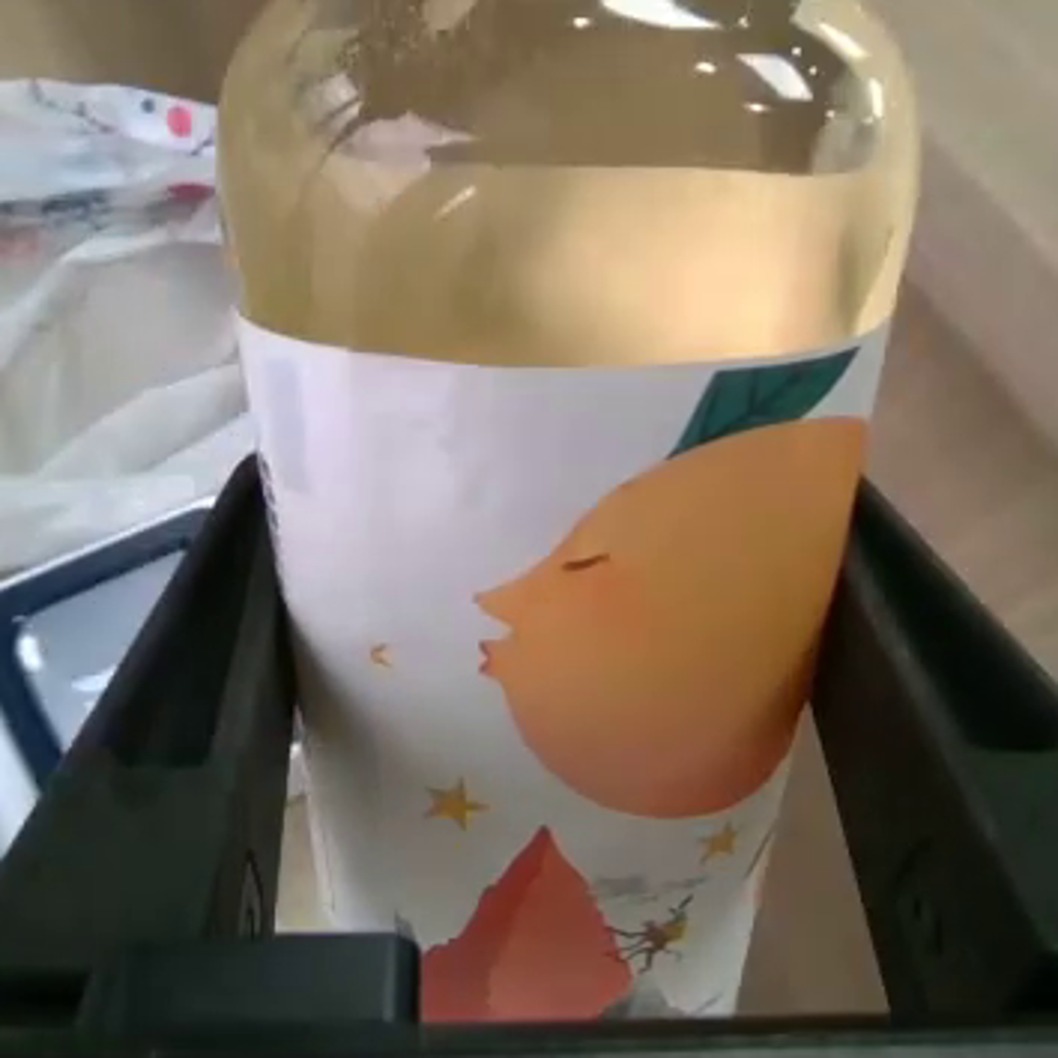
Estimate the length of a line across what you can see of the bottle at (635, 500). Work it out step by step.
Actual span ≈ 5.2 cm
Edge pixels: (273, 500), (850, 500)
Span in the image = 850 − 273 = 577 px
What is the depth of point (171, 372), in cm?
41.9
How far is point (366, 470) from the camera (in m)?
0.080
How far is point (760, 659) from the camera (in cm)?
9.0
